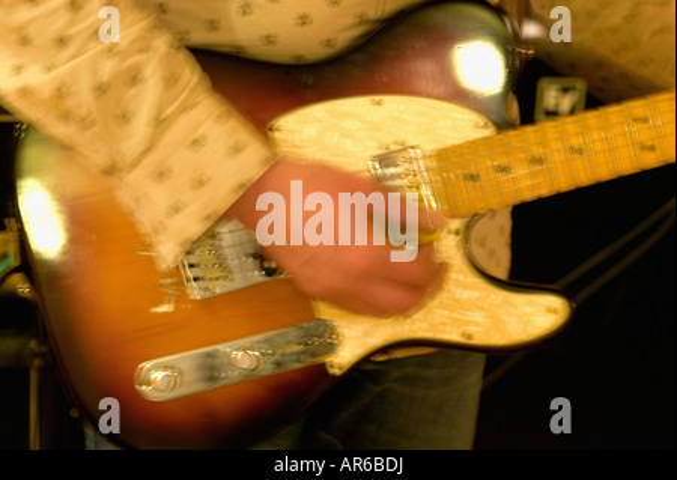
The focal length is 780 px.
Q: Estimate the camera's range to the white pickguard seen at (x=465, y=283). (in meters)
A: 0.611 m
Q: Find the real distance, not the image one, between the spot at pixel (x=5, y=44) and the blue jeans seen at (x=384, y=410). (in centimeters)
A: 42.8 cm
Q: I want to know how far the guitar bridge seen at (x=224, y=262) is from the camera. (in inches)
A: 23.2 in
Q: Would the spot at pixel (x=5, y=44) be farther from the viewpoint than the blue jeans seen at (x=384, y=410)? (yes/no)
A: no
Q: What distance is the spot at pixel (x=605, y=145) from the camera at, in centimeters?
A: 58.2 cm
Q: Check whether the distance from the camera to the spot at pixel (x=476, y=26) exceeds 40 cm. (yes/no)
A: yes
